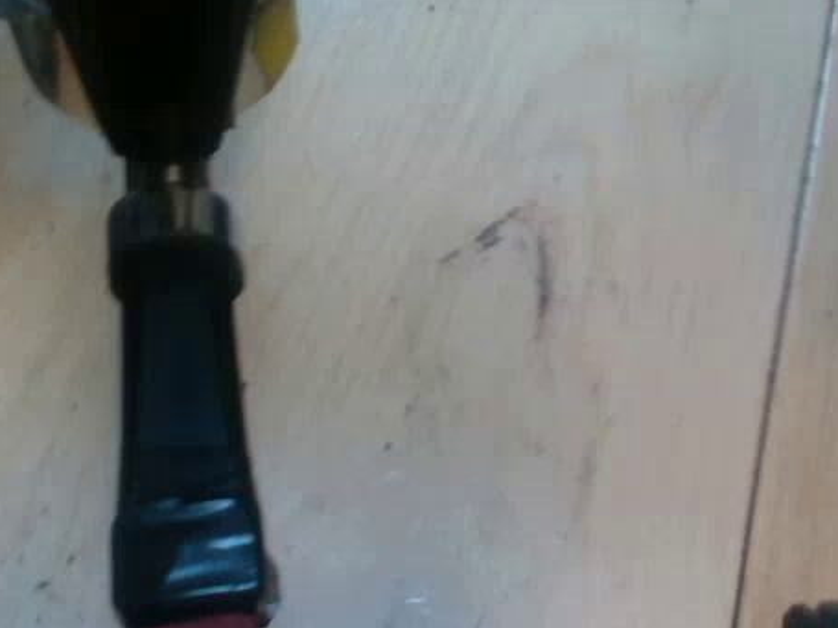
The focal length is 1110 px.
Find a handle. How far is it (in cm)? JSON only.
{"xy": [188, 538], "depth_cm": 18.3}
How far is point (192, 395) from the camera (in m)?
0.193
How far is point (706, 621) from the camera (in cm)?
29.9
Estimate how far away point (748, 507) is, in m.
0.311
